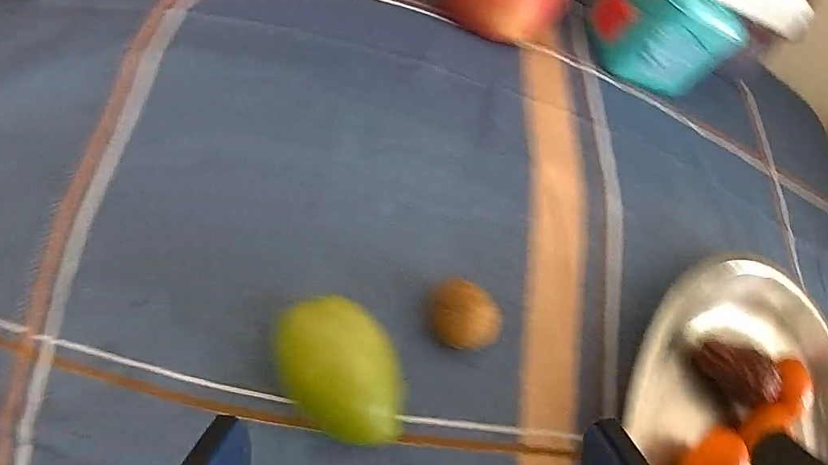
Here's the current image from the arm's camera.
Question: Hauling the small brown fruit located at 463,309 over to the green fruit located at 338,364, which side of the small brown fruit located at 463,309 is the trailing side, right or left?
a) right
b) left
Answer: a

Question: If the photo were cut vertically halfway between the green fruit located at 338,364 and the small brown fruit located at 463,309, would the green fruit located at 338,364 be on the right or left piece?
a) right
b) left
Answer: b

